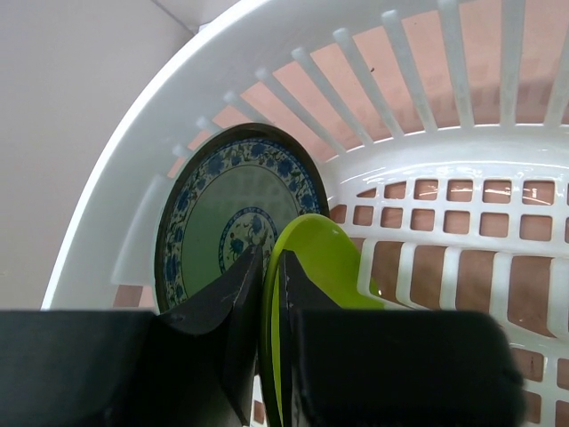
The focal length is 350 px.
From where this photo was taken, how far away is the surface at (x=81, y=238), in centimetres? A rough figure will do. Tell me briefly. The camera sees the surface at (x=81, y=238) at a depth of 19 cm.
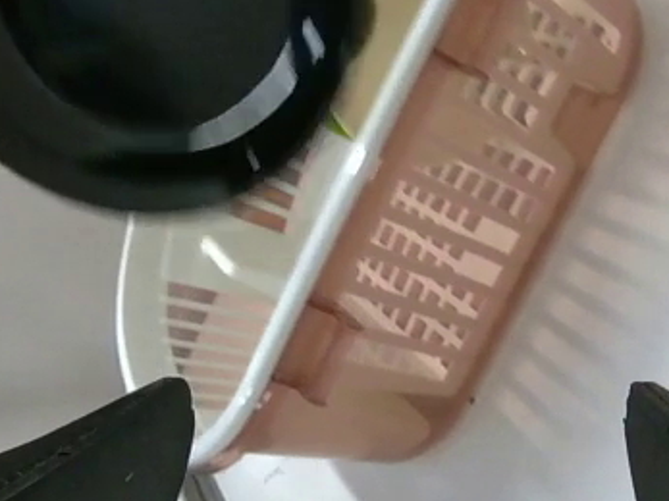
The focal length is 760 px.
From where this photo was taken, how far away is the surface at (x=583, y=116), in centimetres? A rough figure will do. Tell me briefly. The camera sees the surface at (x=583, y=116) at a depth of 44 cm.
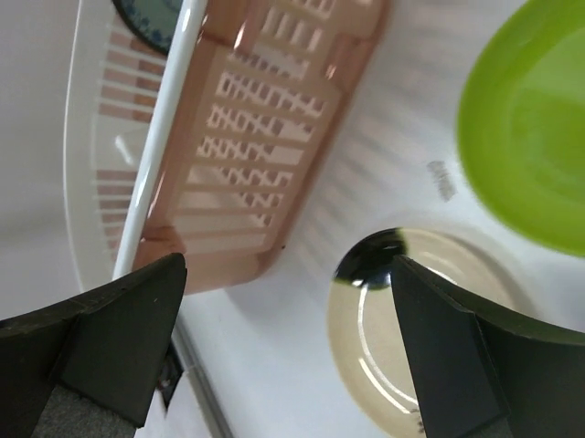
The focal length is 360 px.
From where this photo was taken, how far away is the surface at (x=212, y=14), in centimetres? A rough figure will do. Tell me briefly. The camera sees the surface at (x=212, y=14) at a depth of 18 cm.
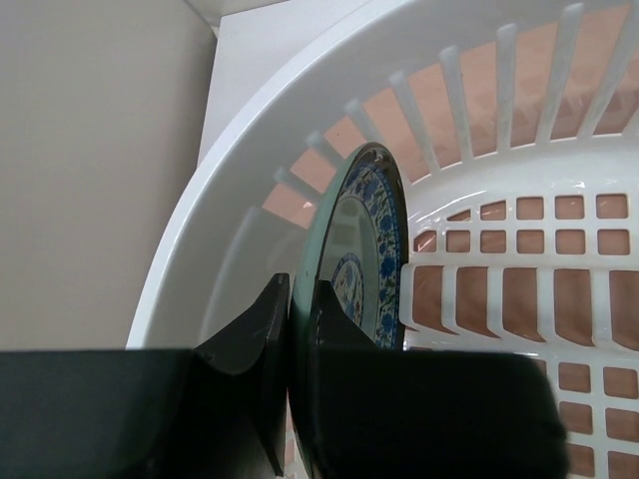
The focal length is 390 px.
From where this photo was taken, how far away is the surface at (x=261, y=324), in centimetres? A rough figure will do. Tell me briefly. The camera sees the surface at (x=261, y=324) at a depth of 10 cm.
